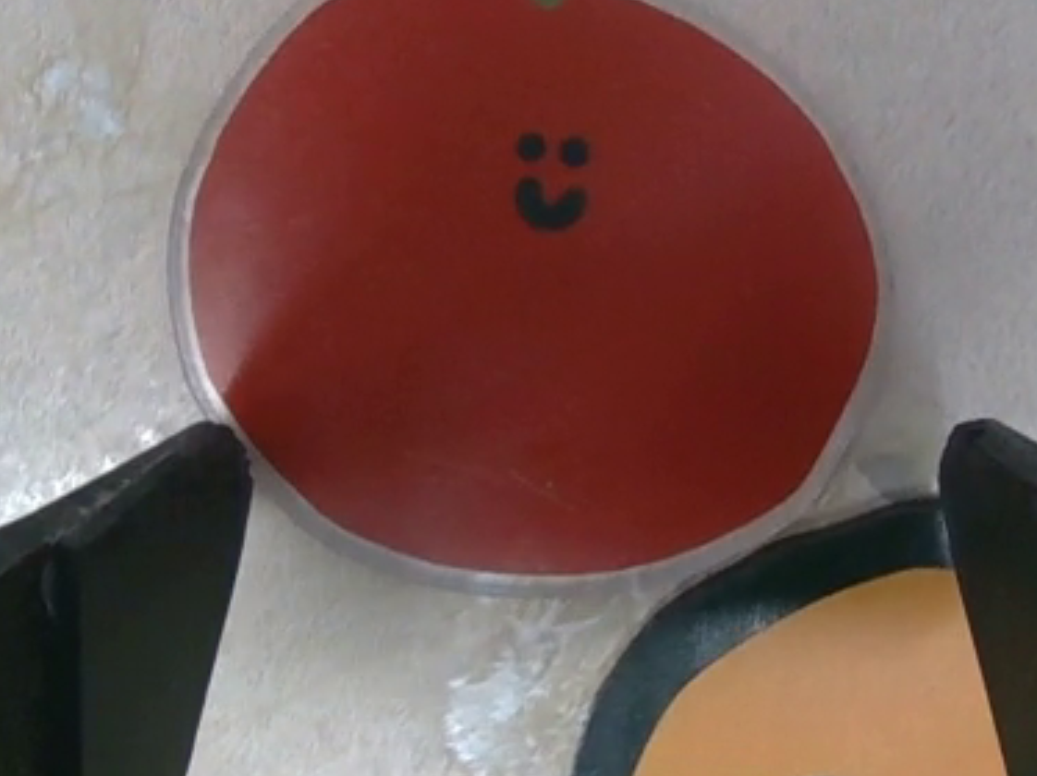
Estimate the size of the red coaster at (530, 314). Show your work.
Physical span ≈ 8.6 cm
Edge pixels: (242, 89), (817, 480)
Span in the image = √((817 − 242)² + (480 − 89)²) = 695 px
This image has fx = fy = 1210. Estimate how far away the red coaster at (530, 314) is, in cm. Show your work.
Depth = focal length × physical span ÷ span in the image = 1210 × 8.6 ÷ 695 = 15.0 cm
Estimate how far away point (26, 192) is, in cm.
14.7
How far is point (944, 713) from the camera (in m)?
0.166
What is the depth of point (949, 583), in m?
0.162
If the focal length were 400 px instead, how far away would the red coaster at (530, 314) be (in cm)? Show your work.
Depth = focal length × physical span ÷ span in the image = 400 × 8.6 ÷ 695 = 4.9 cm
